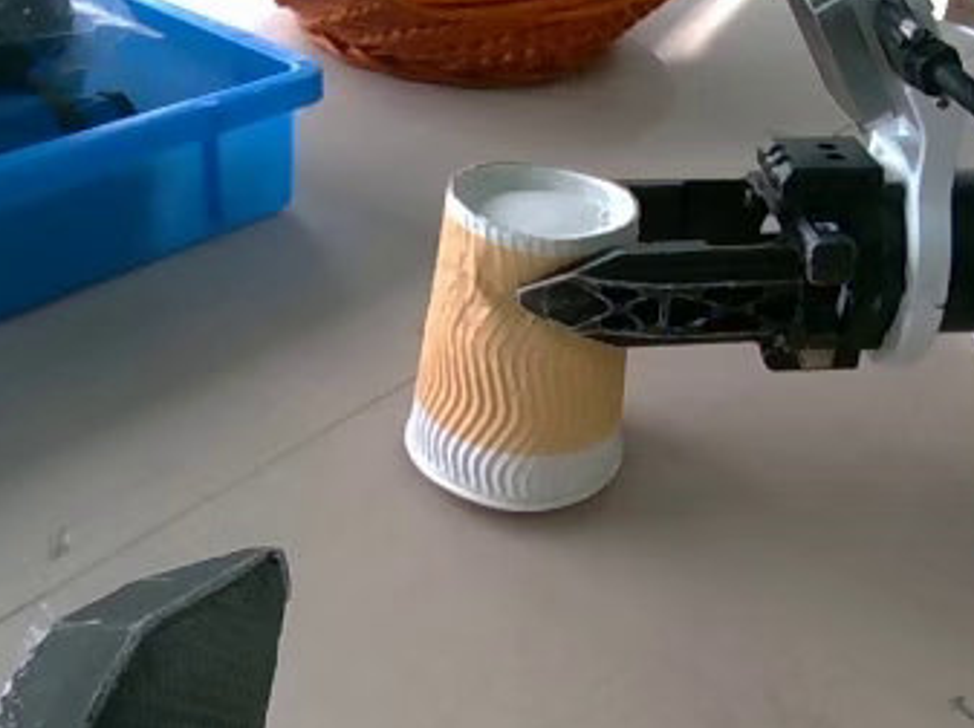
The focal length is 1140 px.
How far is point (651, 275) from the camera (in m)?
0.294
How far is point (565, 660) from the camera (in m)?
0.311
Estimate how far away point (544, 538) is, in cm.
34.7
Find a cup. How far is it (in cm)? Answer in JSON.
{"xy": [515, 411], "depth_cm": 32.0}
